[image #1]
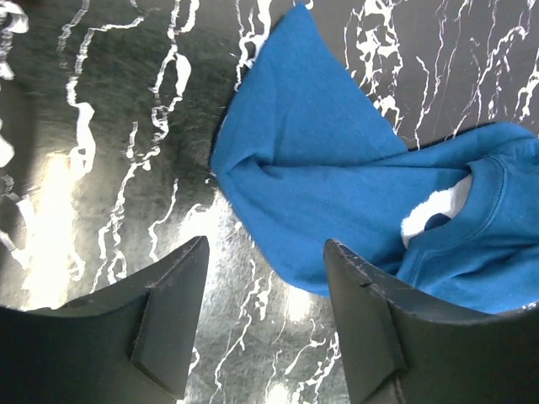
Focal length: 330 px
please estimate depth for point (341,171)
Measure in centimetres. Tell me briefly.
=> 26.6 centimetres, roughly.
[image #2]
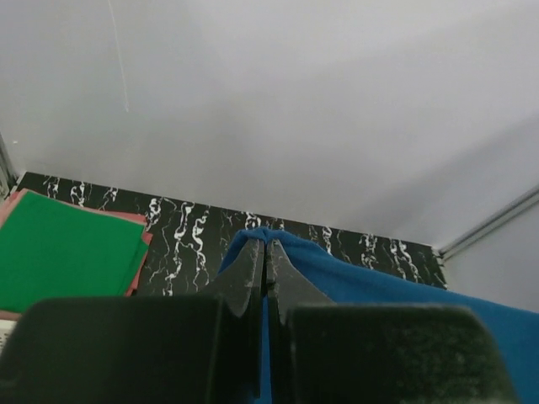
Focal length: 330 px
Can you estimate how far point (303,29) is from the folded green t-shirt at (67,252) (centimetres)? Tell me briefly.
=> That's roughly 54.7 centimetres.
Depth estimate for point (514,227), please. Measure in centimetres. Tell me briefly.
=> Depth: 86.6 centimetres.
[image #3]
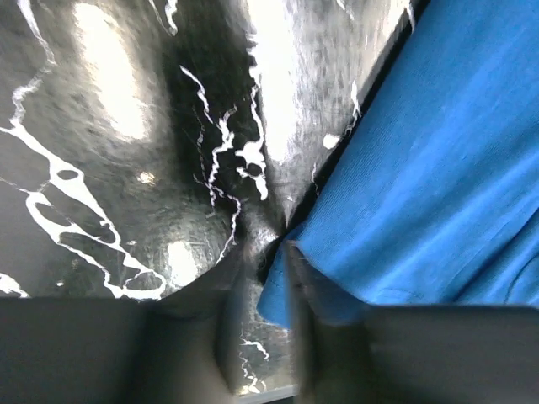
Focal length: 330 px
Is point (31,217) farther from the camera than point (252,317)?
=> Nope.
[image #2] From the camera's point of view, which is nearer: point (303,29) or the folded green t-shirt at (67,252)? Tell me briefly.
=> The closer one is point (303,29).
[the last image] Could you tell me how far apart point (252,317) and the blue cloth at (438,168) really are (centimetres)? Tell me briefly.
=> Close to 12.2 centimetres.
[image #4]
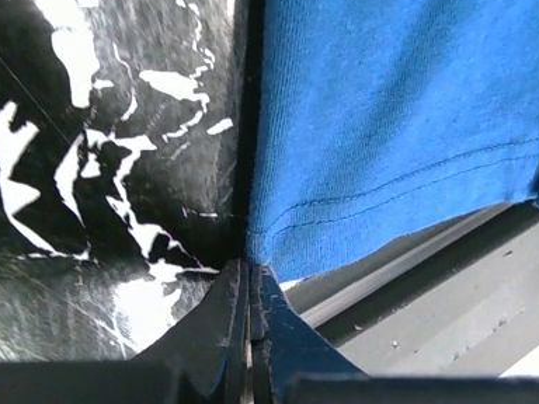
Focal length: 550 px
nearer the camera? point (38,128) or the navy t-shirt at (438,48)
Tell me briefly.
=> Point (38,128) is in front.
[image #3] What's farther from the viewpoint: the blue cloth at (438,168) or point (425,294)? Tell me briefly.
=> Point (425,294) is deeper.
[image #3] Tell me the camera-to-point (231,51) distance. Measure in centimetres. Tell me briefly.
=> Somewhere near 10.2 centimetres.
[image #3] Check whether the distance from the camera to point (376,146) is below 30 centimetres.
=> Yep.
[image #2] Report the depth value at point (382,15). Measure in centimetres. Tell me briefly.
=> I'd estimate 47.3 centimetres.
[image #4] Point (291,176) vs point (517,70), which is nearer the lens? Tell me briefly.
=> Point (291,176) is nearer the lens.
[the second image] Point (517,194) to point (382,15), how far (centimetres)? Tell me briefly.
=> roughly 64.0 centimetres
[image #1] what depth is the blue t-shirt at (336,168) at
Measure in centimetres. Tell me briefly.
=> It's about 26.6 centimetres away.
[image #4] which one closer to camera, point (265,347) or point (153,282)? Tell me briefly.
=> It's point (265,347).
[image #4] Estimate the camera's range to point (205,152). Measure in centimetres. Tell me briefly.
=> I'd estimate 12.6 centimetres.
